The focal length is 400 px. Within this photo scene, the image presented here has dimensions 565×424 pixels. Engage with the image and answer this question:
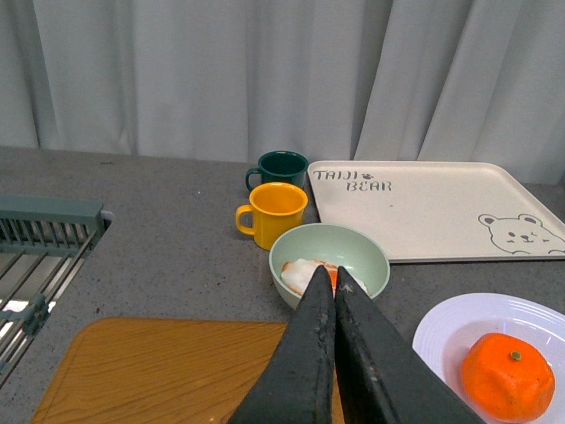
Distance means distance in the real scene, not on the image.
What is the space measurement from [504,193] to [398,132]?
21.6cm

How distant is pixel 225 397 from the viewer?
0.356m

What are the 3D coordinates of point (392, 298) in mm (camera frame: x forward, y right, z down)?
(484, 134, 105)

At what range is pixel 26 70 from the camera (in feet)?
2.274

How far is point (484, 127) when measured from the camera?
0.711 m

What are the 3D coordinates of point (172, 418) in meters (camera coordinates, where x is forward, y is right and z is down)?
(0.339, -0.093, 0.175)

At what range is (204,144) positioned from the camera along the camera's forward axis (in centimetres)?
73.9

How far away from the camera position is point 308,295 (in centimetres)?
8.6

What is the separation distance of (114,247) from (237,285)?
0.182 metres

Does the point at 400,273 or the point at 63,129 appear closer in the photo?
the point at 400,273

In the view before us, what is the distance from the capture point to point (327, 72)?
0.649m

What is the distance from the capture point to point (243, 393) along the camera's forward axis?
359 mm

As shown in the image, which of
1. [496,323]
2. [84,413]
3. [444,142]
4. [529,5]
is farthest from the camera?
[444,142]

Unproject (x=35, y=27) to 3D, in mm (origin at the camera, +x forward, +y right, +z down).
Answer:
(647, -403, -301)

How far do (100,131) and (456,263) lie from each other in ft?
2.102

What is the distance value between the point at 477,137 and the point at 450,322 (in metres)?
0.428

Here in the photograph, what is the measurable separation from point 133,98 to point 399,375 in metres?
0.733

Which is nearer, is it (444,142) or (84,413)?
(84,413)

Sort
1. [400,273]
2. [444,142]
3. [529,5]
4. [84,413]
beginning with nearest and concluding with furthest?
[84,413]
[400,273]
[529,5]
[444,142]

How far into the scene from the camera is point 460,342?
410mm

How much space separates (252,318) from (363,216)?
26.1 cm

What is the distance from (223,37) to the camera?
0.626 metres

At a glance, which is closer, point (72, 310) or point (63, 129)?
point (72, 310)
